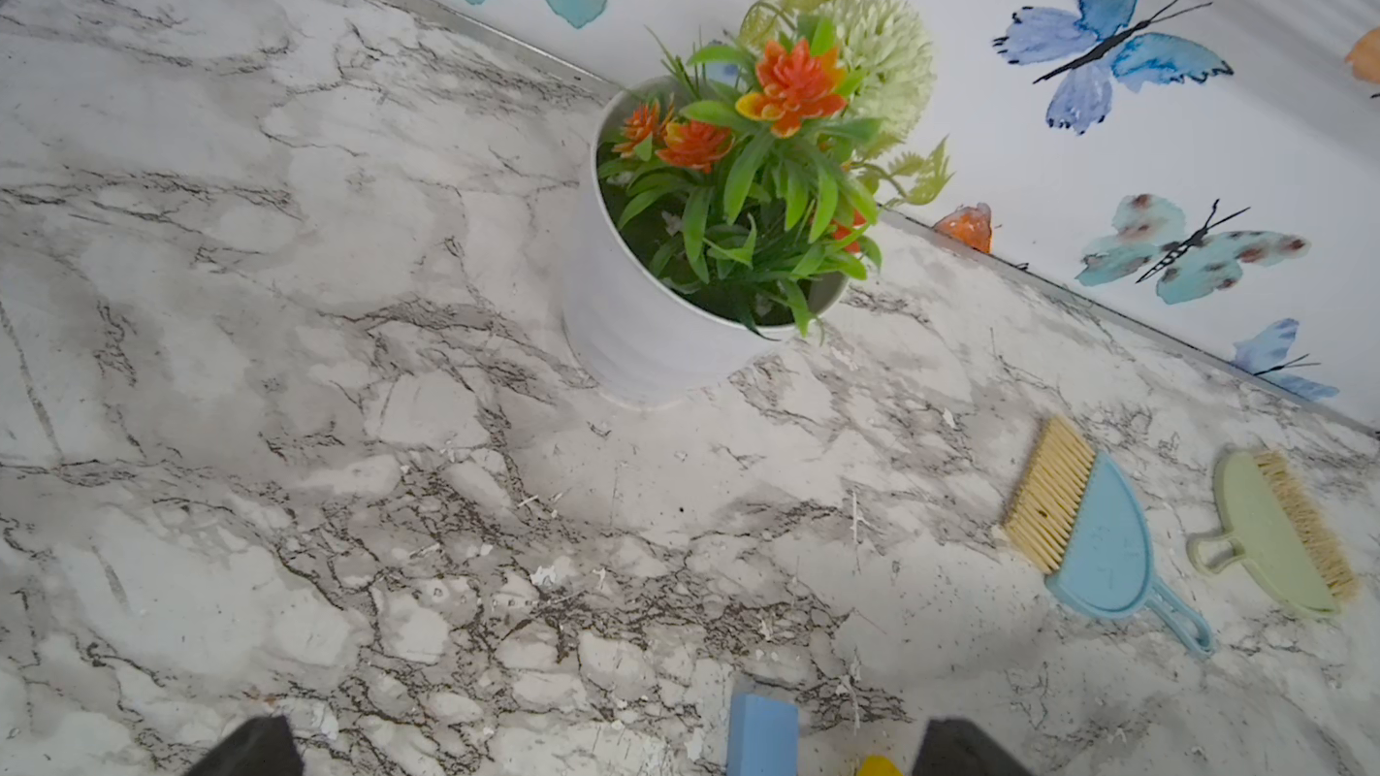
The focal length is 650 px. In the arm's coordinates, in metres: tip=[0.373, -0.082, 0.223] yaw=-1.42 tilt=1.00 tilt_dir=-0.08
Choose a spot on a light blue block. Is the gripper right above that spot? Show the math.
Light blue block: pixel (763, 774)
Going straight down, the gripper lands at: (430, 746)
Offset right in the picture ≈ 0.146 m
Offset up in the picture ≈ -0.010 m
Picture right, in the arm's axes = (cos(yaw), sin(yaw)) = (cos(-1.42), sin(-1.42)) = (0.150, -0.989)
Picture up, in the arm's axes = (-sin(yaw), cos(yaw)) = (0.989, 0.150)
Move = offset right × picture right + offset up × picture up = 0.146 × (0.150, -0.989) + (-0.010) × (0.989, 0.150) = (0.012, -0.146) m
Target = tip + move = (0.373, -0.082) + (0.012, -0.146) = (0.385, -0.228) m
Length of the move = √(0.012² + (-0.146)²) = 0.146 m
Lined up (within 0.02 m)? 0.146 ≥ 0.02, so no
